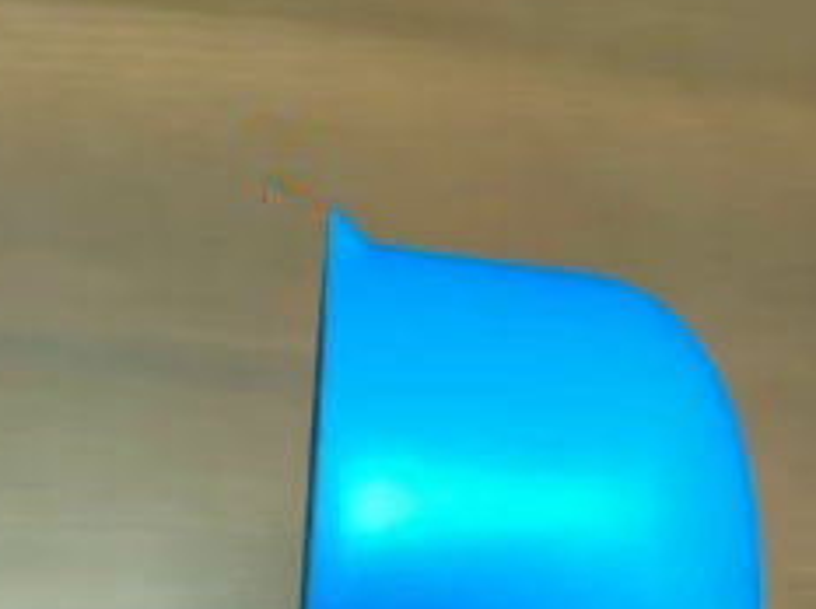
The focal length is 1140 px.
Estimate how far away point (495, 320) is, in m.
0.119
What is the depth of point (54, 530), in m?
0.347
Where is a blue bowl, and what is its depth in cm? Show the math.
Pixel: (530, 575)
Edge pixels: (307, 569), (758, 600)
Size in the image = √((758 - 307)² + (600 - 569)²) = 452 px
Real size ≈ 4.4 cm
Depth = focal length × real size / size in the image = 1140 × 4.4 / 452 = 11.1 cm
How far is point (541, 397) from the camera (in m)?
0.112
